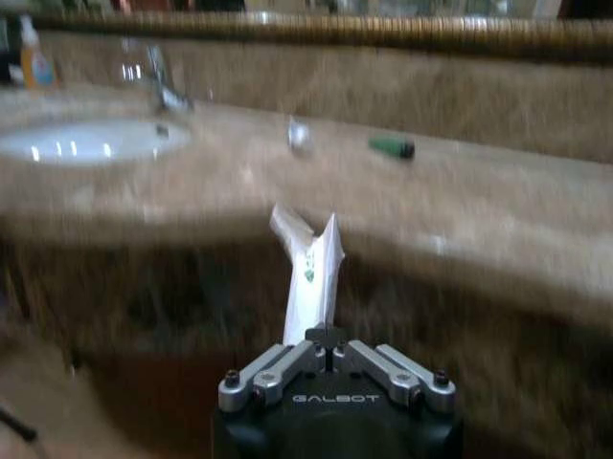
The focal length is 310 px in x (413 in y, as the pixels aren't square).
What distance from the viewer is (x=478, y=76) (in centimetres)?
62.4

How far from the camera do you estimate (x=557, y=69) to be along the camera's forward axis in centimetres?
57.0

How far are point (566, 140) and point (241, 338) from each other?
670 millimetres

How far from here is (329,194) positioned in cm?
46.4

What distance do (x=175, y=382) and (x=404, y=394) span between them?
939mm

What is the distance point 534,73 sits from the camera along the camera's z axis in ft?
1.921

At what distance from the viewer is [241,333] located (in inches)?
20.93

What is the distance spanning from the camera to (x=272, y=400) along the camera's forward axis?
0.416 feet

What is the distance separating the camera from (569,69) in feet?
1.850

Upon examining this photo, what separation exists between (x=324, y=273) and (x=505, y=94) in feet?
1.832

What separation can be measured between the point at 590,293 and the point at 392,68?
0.505 m

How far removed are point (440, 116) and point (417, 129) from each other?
0.168 feet

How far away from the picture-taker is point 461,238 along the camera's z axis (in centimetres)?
37.6

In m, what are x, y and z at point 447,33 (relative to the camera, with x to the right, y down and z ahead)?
(0.276, -0.306, 0.620)

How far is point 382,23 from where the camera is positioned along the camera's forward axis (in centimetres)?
66.6

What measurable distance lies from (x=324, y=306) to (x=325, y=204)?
0.662 feet

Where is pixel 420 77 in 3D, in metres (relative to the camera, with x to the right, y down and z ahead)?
(0.236, -0.257, 0.667)

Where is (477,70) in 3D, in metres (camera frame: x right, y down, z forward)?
(0.336, -0.252, 0.622)
